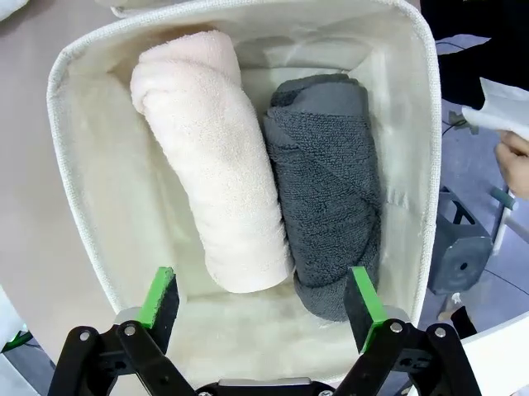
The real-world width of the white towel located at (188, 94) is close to 6 cm.
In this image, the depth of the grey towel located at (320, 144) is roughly 20 cm.
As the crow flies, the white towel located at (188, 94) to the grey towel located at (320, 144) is 9 cm.
